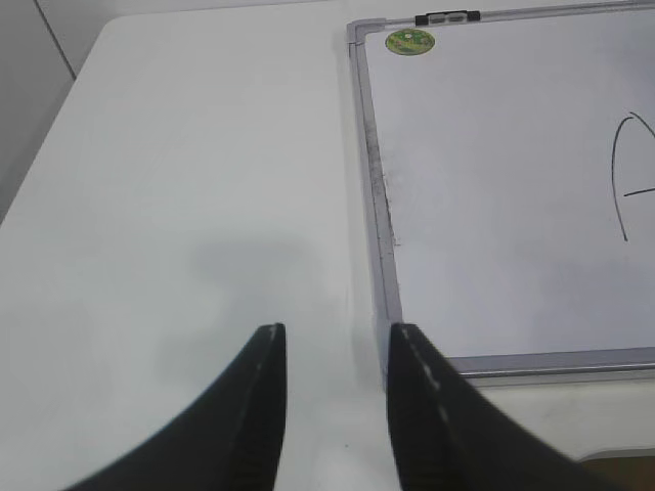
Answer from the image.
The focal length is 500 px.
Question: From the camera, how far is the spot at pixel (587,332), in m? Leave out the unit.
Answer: 0.342

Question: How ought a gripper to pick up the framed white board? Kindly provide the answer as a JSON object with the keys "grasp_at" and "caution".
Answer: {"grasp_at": "the grey frame along an edge", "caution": "avoid rubbing the drawn black lines on the writing surface"}

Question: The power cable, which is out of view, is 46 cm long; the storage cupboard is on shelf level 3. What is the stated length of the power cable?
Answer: The power cable is stated to be 46 cm long.

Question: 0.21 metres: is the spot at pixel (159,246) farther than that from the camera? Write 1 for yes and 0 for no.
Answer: 1

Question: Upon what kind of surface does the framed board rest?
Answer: It rests on a smooth, white, slightly glossy tabletop.

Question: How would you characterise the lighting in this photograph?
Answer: Bright and fairly even, with soft reflections.

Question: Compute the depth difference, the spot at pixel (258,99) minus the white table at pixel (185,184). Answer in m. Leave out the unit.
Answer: 0.076

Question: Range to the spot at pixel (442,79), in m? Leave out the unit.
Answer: 0.531

